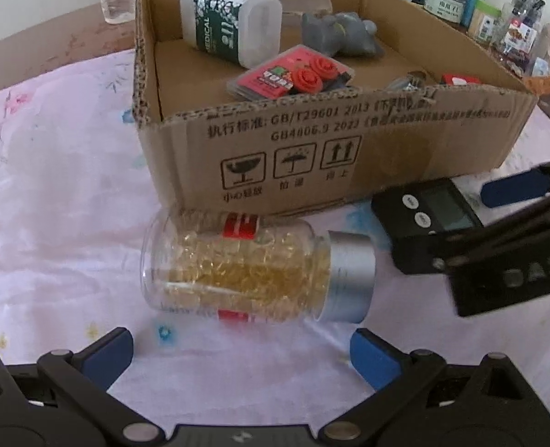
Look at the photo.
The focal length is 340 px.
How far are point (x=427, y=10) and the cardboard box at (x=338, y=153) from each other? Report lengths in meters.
~0.526 meters.
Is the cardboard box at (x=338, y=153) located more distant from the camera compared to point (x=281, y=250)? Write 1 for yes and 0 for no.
1
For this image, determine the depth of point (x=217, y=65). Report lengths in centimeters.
~26.2 centimeters.
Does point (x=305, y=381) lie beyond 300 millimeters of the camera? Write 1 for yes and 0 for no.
0
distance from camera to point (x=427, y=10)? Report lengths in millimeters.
~473 millimeters.
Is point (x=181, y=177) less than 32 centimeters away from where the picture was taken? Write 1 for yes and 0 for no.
1
